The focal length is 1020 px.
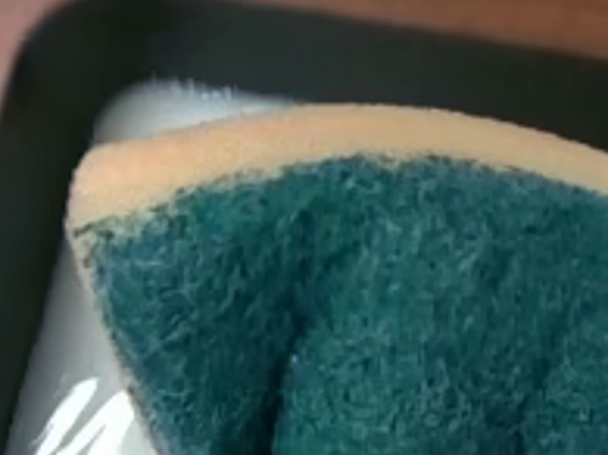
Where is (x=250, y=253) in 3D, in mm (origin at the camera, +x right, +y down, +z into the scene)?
(-4, 2, 73)

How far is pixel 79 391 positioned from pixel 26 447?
1.7 centimetres

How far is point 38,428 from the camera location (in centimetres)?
24.4

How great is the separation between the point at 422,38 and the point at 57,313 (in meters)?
0.110

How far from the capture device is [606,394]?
3.14 inches

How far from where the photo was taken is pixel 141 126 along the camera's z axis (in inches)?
10.40

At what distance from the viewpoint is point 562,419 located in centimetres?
8.0

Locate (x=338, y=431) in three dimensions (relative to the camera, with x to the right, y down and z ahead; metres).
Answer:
(0.003, 0.016, 0.077)

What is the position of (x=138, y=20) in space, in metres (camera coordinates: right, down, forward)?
(-0.038, -0.048, 0.243)

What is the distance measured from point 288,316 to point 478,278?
0.014 metres

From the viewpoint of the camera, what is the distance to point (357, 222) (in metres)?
0.073

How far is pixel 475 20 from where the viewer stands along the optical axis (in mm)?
273

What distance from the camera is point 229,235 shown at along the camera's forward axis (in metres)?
0.072

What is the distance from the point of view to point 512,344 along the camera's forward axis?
77mm

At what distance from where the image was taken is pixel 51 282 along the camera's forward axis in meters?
0.254

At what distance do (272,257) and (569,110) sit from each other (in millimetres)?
180
